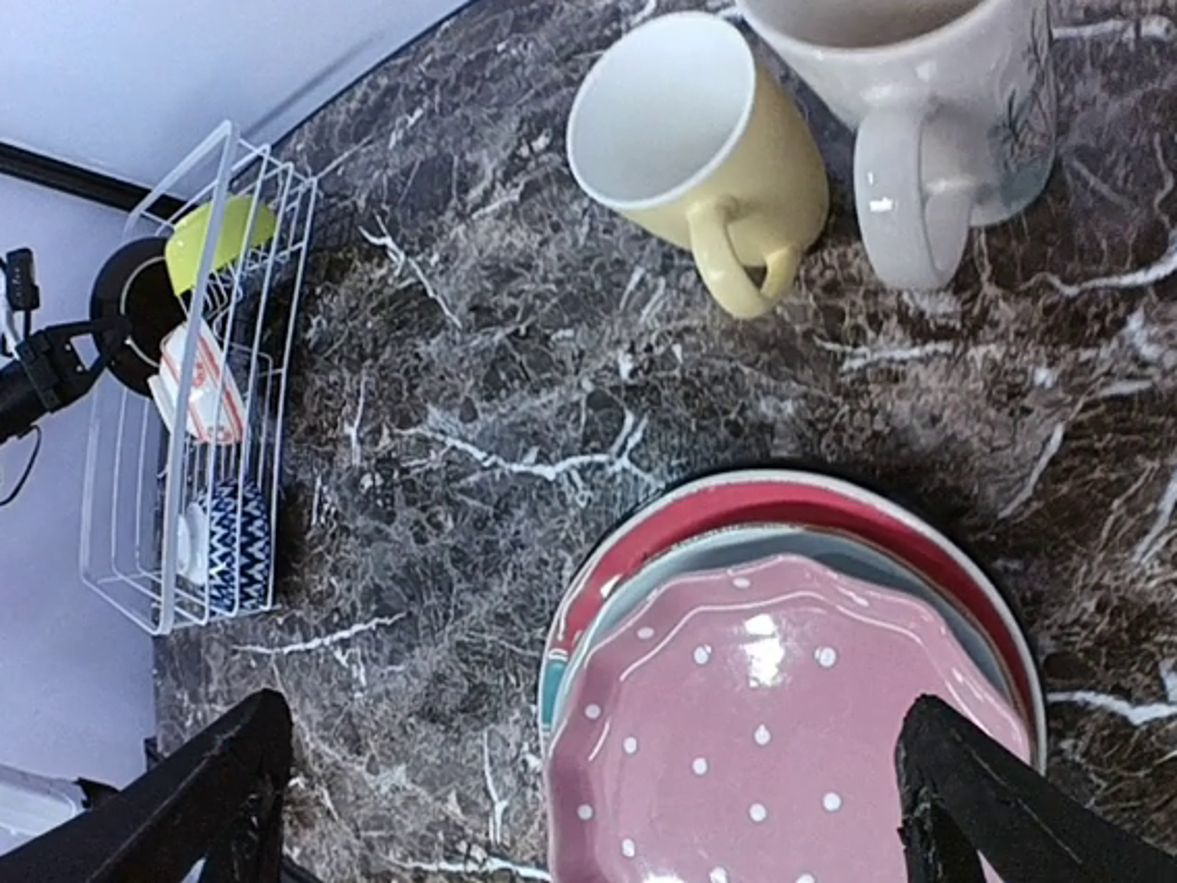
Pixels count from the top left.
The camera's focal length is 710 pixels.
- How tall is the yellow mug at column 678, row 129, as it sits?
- 103 mm
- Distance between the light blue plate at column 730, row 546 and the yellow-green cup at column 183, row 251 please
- 478 mm
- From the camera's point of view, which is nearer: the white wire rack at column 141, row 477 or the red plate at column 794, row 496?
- The red plate
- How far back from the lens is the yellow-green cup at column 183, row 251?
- 494 mm
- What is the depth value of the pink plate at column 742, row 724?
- 234 mm
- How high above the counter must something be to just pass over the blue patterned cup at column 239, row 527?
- 62 mm
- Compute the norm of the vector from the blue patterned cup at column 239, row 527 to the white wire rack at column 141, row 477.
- 457 mm
